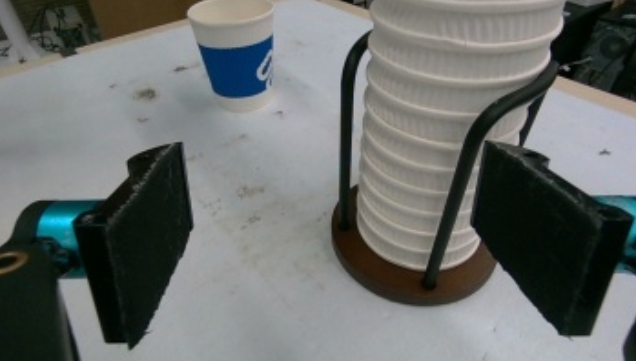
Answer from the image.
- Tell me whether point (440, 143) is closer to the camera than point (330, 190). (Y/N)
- Y
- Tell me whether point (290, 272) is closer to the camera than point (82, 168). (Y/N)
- Y
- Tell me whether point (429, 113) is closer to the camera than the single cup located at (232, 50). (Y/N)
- Y
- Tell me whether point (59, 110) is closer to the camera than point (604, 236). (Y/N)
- N
